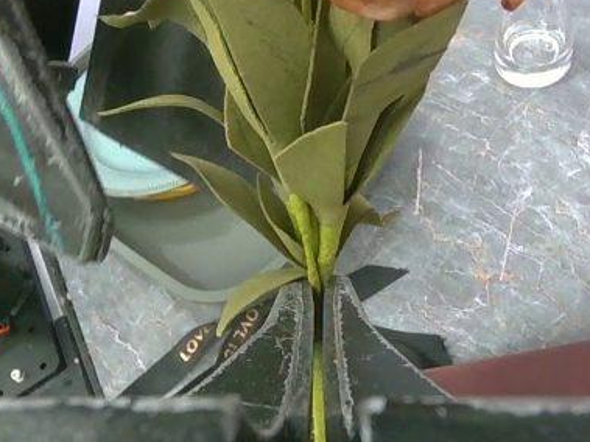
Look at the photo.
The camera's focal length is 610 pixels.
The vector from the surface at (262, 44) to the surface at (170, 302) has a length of 434 millimetres.
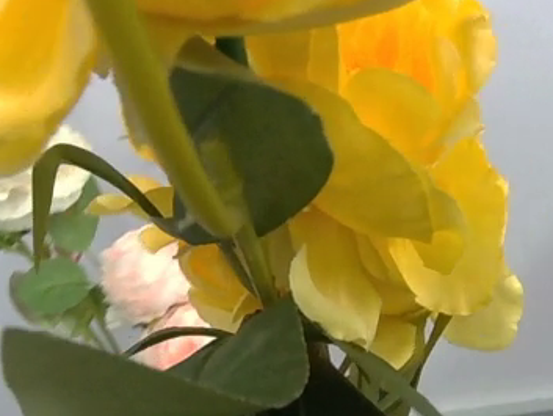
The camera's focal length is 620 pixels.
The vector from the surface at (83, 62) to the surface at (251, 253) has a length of 41 millimetres.
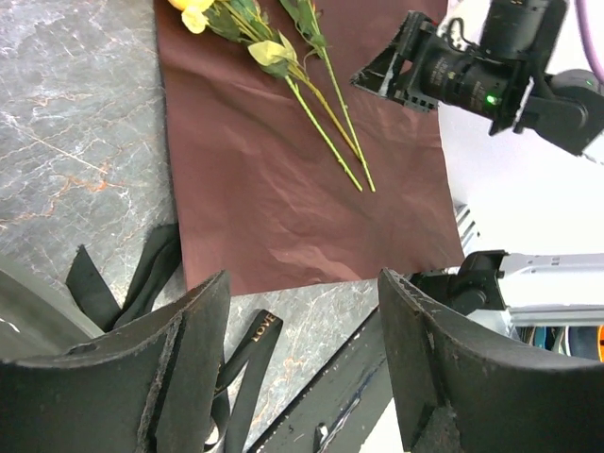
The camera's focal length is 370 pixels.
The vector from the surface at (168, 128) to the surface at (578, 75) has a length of 414 millimetres.
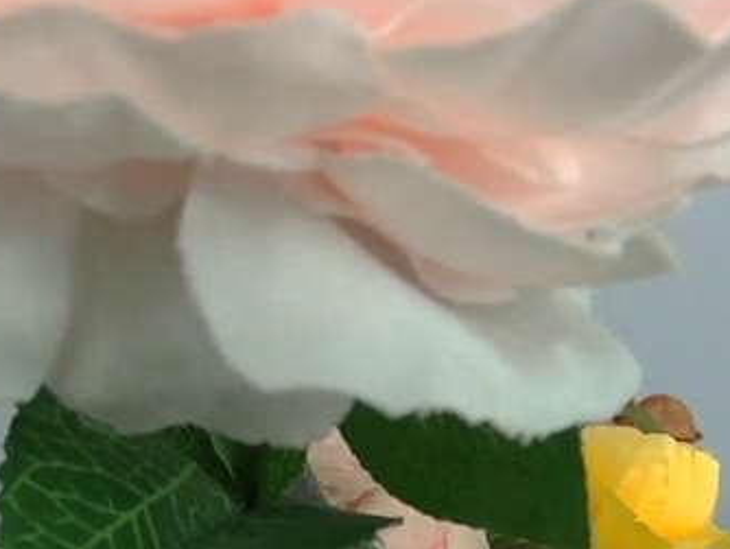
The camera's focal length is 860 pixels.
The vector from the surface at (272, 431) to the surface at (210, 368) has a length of 9 millimetres.
